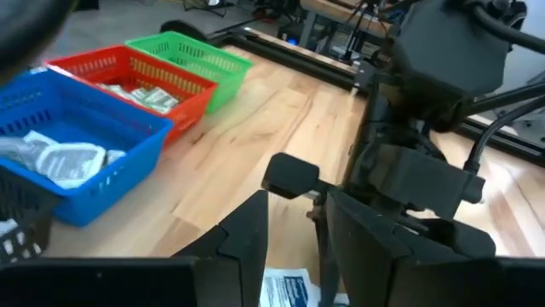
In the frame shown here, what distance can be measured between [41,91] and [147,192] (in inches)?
5.99

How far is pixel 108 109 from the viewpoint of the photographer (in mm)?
275

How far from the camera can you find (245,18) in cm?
389.3

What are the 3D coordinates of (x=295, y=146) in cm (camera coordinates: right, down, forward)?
(2.9, -1.4, 38.8)

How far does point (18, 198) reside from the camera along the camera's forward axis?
0.189 metres

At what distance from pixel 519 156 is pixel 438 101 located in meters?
0.553

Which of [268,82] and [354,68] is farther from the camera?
[354,68]

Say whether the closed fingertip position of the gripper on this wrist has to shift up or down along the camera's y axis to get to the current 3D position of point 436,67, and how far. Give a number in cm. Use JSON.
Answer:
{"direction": "up", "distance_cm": 7.1}

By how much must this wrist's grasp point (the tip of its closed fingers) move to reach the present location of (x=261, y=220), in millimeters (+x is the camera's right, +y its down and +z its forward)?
(-14, 0, -27)

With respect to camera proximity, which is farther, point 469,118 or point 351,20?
point 351,20

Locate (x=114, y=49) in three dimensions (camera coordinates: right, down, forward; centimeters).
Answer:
(-20.9, -13.9, 35.7)

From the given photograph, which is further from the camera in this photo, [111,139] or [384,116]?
[111,139]

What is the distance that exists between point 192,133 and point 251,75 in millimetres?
237

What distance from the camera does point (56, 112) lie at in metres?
0.292

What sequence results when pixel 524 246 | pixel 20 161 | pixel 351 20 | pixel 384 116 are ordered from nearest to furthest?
pixel 384 116 < pixel 20 161 < pixel 524 246 < pixel 351 20

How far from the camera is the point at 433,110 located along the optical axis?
0.183m

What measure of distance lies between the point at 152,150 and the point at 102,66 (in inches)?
7.02

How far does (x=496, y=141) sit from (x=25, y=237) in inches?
28.63

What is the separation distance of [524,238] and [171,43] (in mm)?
587

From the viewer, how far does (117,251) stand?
21.2 cm

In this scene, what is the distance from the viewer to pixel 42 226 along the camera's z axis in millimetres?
175

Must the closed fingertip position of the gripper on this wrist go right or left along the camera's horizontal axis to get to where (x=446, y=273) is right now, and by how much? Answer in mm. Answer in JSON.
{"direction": "right", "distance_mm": 18}

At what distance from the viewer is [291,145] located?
1.266 feet

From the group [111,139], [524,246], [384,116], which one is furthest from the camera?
[524,246]

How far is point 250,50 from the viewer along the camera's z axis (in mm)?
640

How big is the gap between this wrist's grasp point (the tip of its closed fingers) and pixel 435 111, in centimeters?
13.2

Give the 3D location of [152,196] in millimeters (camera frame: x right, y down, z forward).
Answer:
(-115, 38, 261)
